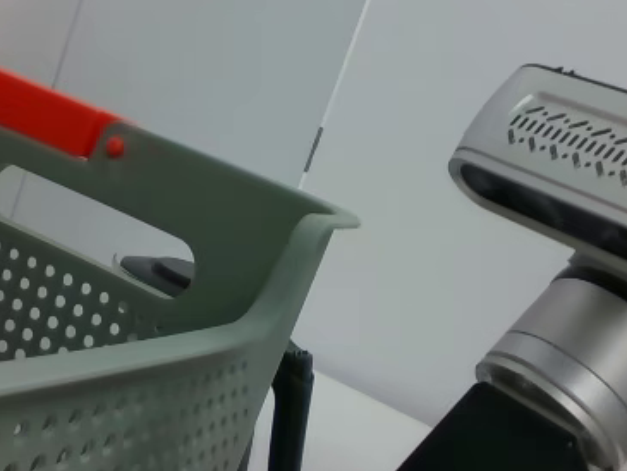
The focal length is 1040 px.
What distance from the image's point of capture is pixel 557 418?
12.32 inches

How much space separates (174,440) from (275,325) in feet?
0.16

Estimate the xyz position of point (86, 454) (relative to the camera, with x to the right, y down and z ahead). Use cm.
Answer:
(-5.6, 5.4, 25.6)

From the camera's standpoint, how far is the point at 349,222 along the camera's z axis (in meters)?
0.36

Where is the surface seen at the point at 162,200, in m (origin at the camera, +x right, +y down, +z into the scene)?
(-0.064, -0.015, 0.438)

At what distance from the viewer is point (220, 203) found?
428 millimetres

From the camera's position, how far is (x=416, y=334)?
0.95 metres

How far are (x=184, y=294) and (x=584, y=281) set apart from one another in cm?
17.3

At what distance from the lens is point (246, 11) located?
2.541 ft

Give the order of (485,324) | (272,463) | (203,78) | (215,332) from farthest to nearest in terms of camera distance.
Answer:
1. (485,324)
2. (203,78)
3. (272,463)
4. (215,332)

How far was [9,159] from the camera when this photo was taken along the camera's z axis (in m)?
0.46

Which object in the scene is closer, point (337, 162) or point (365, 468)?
point (365, 468)

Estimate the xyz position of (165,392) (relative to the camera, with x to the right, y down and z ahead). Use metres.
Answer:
(-0.040, 0.043, 0.283)

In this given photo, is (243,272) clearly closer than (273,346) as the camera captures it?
No

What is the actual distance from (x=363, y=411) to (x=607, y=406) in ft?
1.96

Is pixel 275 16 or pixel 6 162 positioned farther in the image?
pixel 275 16

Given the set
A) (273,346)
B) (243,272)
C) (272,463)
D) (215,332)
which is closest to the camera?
(215,332)

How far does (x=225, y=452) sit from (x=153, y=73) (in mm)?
385

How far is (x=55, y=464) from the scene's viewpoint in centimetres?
24.1

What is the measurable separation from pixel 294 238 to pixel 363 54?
649 mm

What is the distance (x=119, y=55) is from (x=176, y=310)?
0.27 meters

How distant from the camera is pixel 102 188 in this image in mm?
449

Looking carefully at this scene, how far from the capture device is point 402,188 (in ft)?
3.13
